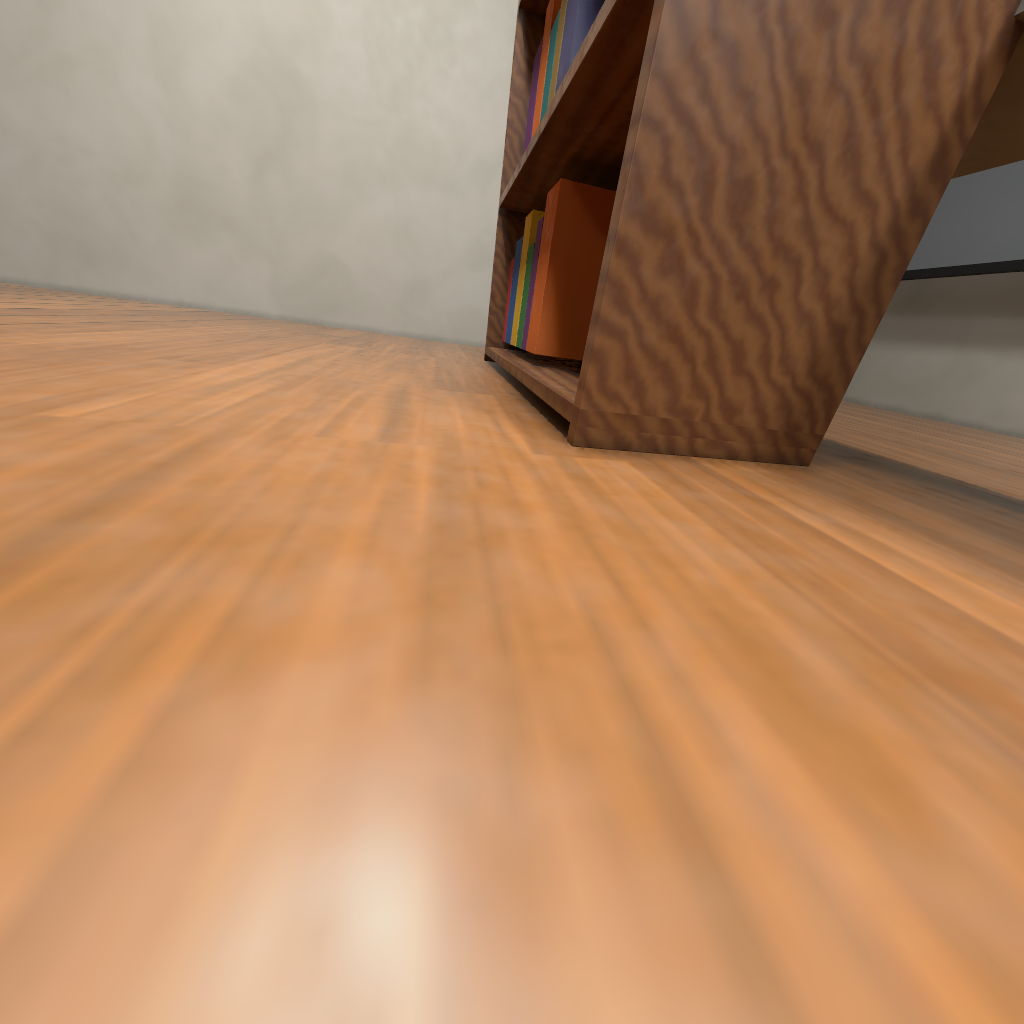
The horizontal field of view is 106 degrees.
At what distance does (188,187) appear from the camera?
200.3cm

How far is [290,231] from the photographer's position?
2.150m

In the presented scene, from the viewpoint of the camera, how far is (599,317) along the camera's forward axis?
0.516m

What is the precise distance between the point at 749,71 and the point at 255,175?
2.609 meters

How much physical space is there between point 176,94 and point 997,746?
327.5 centimetres

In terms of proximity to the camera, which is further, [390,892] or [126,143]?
[126,143]

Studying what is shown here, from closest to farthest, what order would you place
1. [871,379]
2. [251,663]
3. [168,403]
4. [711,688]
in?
[251,663]
[711,688]
[168,403]
[871,379]

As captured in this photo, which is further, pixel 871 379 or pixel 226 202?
pixel 871 379

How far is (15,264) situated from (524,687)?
11.439ft

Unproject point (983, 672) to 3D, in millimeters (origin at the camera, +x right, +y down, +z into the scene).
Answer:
(294, 100, 240)

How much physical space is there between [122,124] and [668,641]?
3.232 meters

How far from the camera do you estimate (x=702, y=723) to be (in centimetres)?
18.0

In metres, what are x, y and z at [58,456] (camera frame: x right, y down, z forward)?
(-0.394, -0.048, 0.334)

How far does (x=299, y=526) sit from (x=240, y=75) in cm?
288.3

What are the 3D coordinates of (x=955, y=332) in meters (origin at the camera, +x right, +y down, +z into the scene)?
(2.397, -0.970, 2.079)

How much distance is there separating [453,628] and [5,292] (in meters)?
2.646

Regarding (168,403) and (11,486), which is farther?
(168,403)

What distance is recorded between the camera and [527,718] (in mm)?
170

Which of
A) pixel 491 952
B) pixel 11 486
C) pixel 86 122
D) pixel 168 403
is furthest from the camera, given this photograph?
pixel 86 122

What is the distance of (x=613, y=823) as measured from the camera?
0.451ft

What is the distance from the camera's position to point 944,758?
7.09 inches

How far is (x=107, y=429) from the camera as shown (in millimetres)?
405

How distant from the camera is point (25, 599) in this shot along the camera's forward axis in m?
0.191
